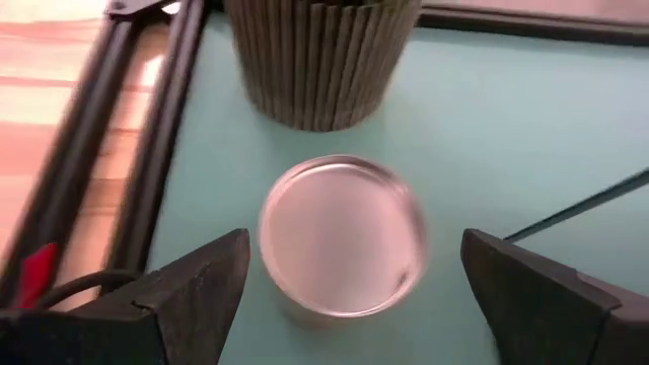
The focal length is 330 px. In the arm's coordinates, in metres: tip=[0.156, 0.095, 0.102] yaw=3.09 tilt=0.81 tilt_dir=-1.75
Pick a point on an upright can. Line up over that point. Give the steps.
Upright can: pixel (340, 235)
Going straight down, the gripper lands at: (344, 259)
Offset right in the image ≈ -0.002 m
Offset up in the image ≈ 0.010 m
Image right, in the arm's axes = (cos(yaw), sin(yaw)) = (cos(3.09), sin(3.09)) = (-0.999, 0.052)
Image up, in the arm's axes = (-sin(yaw), cos(yaw)) = (-0.052, -0.999)
Move = offset right × image right + offset up × image up = -0.002 × (-0.999, 0.052) + 0.010 × (-0.052, -0.999) = (0.001, -0.010) m
Goal = tip + move = (0.156, 0.095) + (0.001, -0.010) = (0.157, 0.085) m
Distance to move = √(0.001² + (-0.010)²) = 0.010 m
Lined up to begin with (within 0.02 m)? 0.010 < 0.02, so yes
